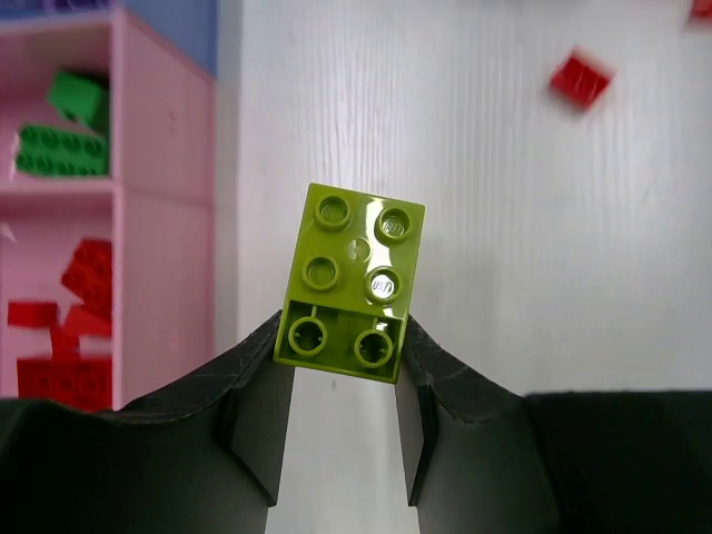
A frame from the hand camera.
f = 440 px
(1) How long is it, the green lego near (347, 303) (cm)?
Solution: 4.8 cm.
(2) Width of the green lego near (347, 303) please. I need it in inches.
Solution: 1.3 in.
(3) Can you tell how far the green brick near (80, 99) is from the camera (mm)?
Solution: 235 mm.
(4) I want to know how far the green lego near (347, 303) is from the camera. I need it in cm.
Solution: 11.3 cm.
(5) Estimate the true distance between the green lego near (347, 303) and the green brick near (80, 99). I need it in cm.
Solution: 21.8 cm.
